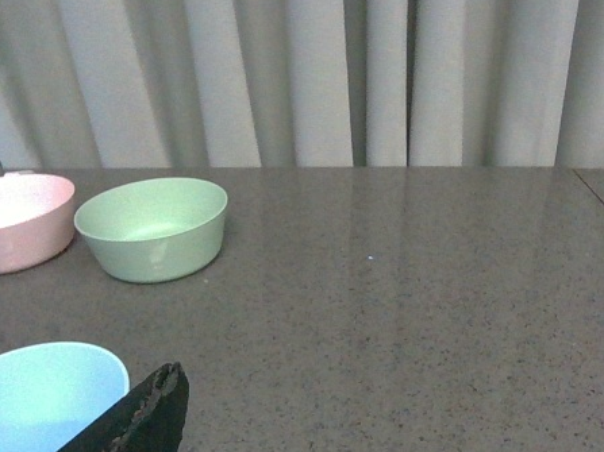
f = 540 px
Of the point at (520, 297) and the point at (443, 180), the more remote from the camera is the point at (443, 180).
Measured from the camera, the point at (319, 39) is 0.573 metres away.
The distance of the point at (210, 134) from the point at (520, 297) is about 0.408 metres.
